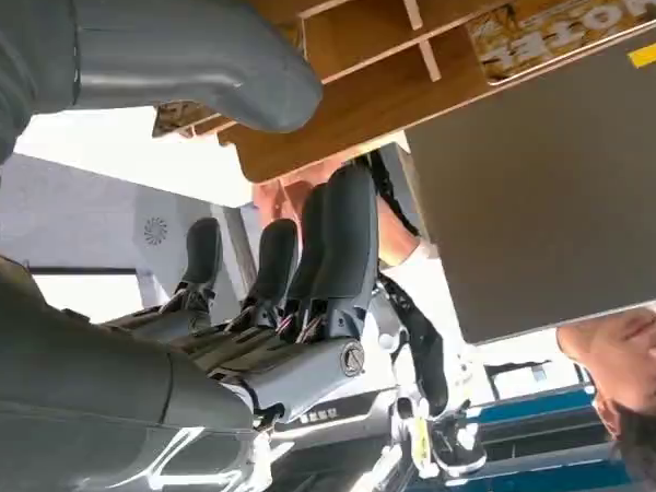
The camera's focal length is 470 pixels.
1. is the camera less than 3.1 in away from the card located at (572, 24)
no
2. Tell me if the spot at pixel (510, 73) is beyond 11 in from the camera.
no
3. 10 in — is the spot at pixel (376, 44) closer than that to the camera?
yes
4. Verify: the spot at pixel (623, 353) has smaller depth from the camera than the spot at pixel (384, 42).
no
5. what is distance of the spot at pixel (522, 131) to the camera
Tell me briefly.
About 12.2 in from the camera.
